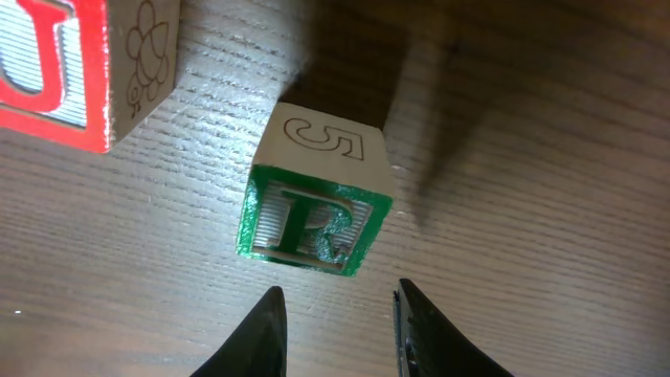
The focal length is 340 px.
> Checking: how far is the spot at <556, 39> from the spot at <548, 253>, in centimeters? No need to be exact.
8 cm
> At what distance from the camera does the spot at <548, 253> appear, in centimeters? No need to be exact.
12 cm
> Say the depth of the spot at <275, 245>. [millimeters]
78 mm
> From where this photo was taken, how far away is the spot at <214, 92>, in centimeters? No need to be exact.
9 cm
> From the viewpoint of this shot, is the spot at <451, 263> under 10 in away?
yes
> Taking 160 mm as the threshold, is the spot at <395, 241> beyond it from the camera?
no
